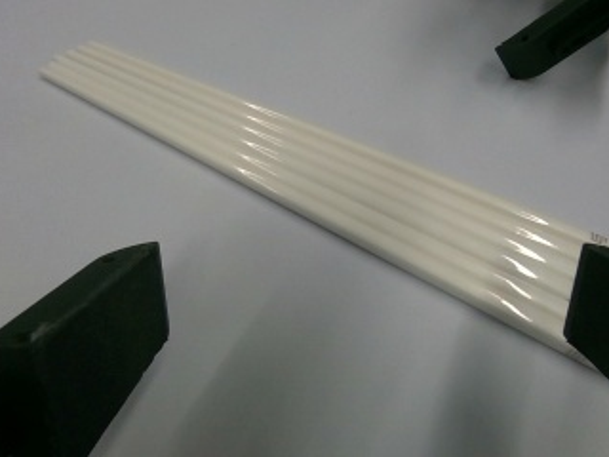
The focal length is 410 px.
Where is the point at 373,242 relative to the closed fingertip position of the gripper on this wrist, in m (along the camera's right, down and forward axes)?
(0.006, -0.003, 0.021)

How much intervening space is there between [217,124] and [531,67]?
0.137 meters

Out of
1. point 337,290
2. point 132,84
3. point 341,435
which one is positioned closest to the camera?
point 341,435

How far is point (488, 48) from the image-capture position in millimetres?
197

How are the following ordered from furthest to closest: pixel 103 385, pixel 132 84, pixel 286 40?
pixel 286 40, pixel 132 84, pixel 103 385

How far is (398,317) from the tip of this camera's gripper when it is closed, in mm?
25

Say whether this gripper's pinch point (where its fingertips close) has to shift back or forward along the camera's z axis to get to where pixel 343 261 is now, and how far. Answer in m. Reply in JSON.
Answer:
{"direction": "forward", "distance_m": 0.020}

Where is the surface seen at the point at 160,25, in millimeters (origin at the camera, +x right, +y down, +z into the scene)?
(-68, -96, 199)

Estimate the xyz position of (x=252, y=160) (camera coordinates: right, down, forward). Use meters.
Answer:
(-0.019, -0.024, 0.150)

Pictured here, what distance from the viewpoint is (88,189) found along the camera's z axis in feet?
0.478

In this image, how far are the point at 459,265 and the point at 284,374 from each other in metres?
0.063

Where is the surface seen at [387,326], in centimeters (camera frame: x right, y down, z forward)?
(2.5, 2.9, 12.1)

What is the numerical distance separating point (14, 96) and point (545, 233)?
0.206m

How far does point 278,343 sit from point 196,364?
23mm

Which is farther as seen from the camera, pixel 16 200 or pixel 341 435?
pixel 16 200

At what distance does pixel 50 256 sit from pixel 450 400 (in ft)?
0.414

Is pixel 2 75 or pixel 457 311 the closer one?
pixel 457 311

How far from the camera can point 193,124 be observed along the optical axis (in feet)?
0.525

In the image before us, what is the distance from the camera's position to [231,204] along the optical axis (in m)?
0.144

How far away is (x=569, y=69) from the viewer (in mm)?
189

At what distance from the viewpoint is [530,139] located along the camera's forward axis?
0.164m

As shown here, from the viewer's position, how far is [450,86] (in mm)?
181

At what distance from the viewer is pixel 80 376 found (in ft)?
0.209

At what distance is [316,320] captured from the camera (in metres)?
0.122

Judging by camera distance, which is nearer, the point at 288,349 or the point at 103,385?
the point at 103,385

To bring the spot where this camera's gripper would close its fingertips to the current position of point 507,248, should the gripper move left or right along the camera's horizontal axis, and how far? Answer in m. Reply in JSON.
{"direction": "right", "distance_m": 0.050}
